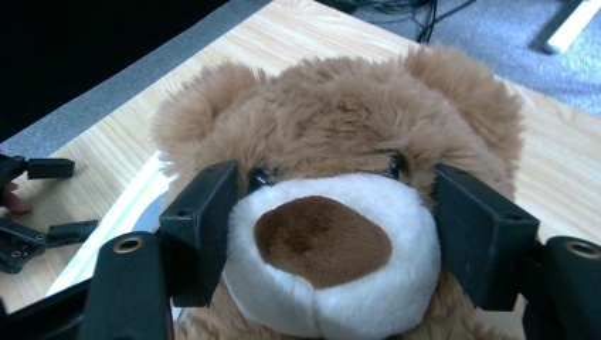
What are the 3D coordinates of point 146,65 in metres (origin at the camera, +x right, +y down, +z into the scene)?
(-0.657, -0.446, 1.314)

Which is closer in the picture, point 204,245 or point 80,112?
point 204,245

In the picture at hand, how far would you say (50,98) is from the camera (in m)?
1.135

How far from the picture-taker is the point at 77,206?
1.119 ft

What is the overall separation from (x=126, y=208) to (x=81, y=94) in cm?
115.8

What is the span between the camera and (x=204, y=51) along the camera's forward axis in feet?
1.499

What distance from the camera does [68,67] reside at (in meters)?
1.113

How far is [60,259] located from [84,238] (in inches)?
1.39

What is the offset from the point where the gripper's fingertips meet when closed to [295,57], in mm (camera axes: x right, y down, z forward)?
(-15, -163, 316)

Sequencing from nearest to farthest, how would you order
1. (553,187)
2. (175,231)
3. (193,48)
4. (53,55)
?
1. (175,231)
2. (553,187)
3. (53,55)
4. (193,48)

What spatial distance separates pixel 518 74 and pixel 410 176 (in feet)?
4.587

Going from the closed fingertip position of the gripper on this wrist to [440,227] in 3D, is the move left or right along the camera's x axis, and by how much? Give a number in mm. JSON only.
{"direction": "right", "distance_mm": 32}

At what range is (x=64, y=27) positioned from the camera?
1.031 m

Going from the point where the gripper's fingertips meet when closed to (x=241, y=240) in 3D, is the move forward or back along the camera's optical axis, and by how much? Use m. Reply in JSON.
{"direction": "back", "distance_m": 0.025}

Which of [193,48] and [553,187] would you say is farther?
[193,48]

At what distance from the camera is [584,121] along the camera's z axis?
324 mm

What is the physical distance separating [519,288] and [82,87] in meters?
1.478

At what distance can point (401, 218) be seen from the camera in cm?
8.6

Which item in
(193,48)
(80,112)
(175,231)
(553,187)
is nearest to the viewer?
(175,231)

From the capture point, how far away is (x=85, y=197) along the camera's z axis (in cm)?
34.6

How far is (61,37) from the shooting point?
1.043 meters

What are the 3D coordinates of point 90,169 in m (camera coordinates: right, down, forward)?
(-0.252, 0.000, 0.367)

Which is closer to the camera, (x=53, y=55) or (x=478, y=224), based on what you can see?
(x=478, y=224)

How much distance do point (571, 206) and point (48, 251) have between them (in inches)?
20.04

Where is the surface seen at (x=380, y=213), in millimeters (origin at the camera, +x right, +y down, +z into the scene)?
(23, 12, 87)

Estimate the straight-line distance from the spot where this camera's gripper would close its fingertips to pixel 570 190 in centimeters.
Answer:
30.1

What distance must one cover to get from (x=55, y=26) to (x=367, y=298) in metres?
1.346
